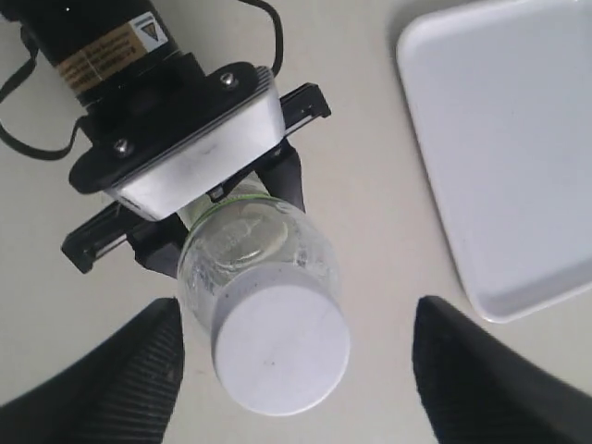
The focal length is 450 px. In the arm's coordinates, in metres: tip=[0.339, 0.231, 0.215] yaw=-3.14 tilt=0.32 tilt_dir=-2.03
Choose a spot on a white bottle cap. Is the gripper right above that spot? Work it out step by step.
White bottle cap: pixel (280, 351)
Where the gripper would land: (297, 325)
Offset right in the picture ≈ -0.004 m
Offset up in the picture ≈ -0.007 m
Picture right, in the arm's axes = (cos(yaw), sin(yaw)) = (cos(-3.14), sin(-3.14)) = (-1.000, -0.002)
Picture up, in the arm's axes = (-sin(yaw), cos(yaw)) = (0.002, -1.000)
Move = offset right × picture right + offset up × picture up = -0.004 × (-1.000, -0.002) + (-0.007) × (0.002, -1.000) = (0.004, 0.007) m
Target = tip + move = (0.339, 0.231) + (0.004, 0.007) = (0.343, 0.238) m
Distance to move = √(0.004² + 0.007²) = 0.008 m
Lined up (within 0.02 m)? 0.008 < 0.02, so yes
